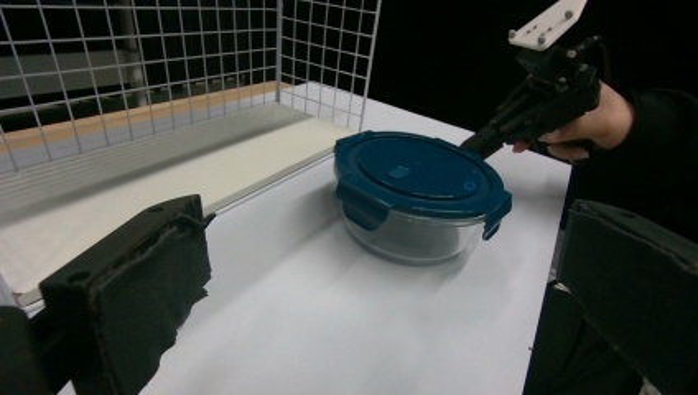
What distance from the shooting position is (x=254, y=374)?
0.204 meters

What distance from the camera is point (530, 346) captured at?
246 millimetres

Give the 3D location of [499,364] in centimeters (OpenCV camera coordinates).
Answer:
(9.7, 10.8, 23.0)

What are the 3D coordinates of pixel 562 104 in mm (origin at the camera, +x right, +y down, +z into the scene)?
(194, -85, 324)

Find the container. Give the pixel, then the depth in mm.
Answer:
(415,196), 291 mm

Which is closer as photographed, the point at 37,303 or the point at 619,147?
the point at 37,303

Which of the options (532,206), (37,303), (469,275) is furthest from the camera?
(532,206)

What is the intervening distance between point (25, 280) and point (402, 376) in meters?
0.239

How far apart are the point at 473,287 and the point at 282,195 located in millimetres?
202

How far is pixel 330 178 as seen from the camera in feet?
1.348

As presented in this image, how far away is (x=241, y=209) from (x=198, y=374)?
0.164m

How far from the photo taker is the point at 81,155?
35.0 centimetres

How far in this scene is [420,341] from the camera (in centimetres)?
23.8

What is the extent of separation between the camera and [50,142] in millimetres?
379

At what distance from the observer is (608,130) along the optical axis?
1.147 feet

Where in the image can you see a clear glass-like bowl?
(409, 237)

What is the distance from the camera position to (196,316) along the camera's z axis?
230mm

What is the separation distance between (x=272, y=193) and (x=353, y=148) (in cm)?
9.5

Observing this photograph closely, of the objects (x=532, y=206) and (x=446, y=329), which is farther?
(x=532, y=206)
